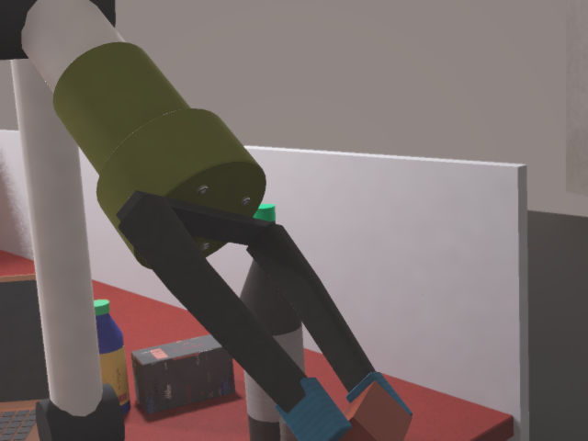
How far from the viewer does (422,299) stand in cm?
115.7

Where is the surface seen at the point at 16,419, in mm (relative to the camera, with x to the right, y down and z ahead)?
(-378, 272, 1135)

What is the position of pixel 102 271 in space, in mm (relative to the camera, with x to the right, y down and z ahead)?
(-426, 113, 1848)

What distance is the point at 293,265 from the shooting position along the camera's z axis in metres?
0.40

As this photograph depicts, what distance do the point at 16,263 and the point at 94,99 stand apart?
71.68 inches

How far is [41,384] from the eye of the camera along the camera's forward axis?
46.57 inches

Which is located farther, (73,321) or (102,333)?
(102,333)

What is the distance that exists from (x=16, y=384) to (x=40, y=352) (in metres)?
0.06

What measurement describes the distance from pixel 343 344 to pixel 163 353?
840mm

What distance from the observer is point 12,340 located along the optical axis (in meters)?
1.20

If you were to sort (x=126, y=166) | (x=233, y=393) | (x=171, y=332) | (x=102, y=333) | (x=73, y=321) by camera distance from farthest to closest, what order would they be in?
(x=171, y=332), (x=233, y=393), (x=102, y=333), (x=73, y=321), (x=126, y=166)

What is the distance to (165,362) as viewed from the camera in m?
1.15

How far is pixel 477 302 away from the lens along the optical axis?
42.80 inches

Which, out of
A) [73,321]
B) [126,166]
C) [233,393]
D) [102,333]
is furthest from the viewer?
[233,393]

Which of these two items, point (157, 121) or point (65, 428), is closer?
point (157, 121)

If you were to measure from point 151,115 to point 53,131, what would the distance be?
12.44 inches

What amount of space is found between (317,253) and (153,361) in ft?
1.03

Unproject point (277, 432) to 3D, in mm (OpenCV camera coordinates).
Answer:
(-21, 259, 1016)

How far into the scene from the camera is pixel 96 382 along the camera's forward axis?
738 mm

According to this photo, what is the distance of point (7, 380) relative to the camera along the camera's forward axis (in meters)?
1.18

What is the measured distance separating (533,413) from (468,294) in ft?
5.31

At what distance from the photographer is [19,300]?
3.986ft

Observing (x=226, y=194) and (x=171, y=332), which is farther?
(x=171, y=332)
